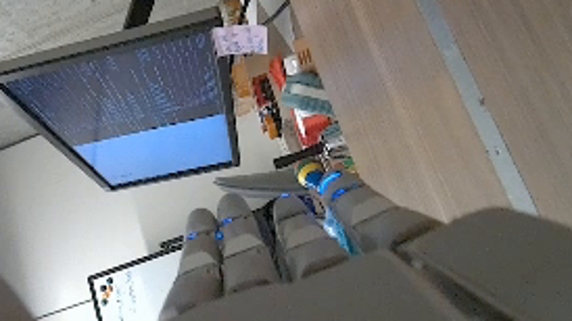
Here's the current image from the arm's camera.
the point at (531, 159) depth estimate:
258 mm.
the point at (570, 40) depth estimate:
213 mm.
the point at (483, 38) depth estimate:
262 mm.
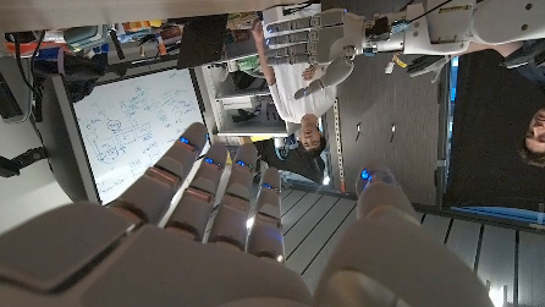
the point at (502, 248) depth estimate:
1864 mm.
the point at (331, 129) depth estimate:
2607 mm.
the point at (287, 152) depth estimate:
2727 mm.
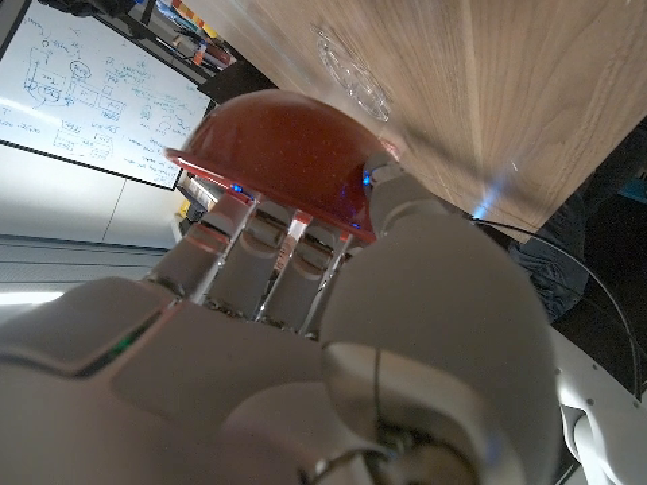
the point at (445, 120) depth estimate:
367 mm.
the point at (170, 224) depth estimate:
2799 mm.
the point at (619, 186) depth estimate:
1357 mm.
